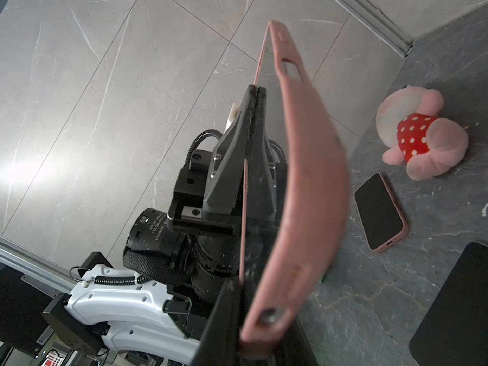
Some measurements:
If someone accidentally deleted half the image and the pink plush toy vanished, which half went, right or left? right
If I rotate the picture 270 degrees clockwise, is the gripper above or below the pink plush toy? below
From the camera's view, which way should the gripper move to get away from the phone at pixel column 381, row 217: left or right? left
